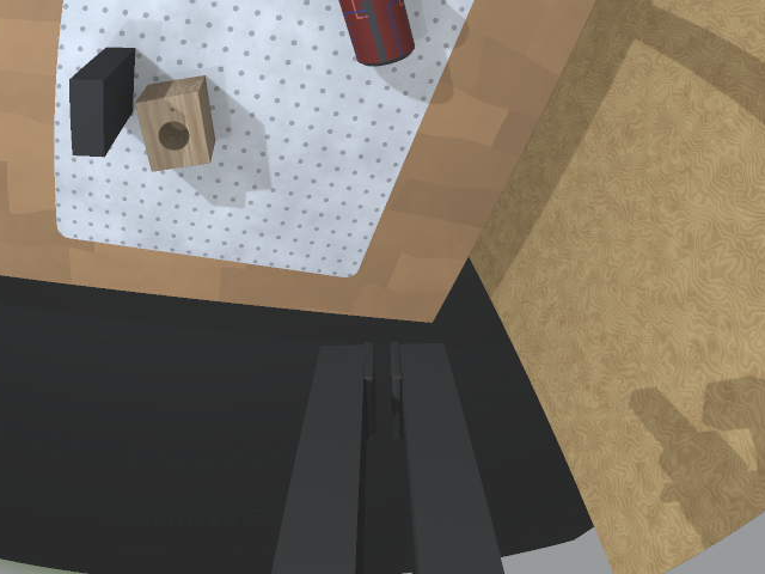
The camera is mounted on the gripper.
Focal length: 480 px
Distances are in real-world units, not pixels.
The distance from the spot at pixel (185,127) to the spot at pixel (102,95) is 13 cm.
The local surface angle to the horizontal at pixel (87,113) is 0 deg.
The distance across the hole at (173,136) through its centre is 3 cm.
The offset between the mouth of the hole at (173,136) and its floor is 5 cm.
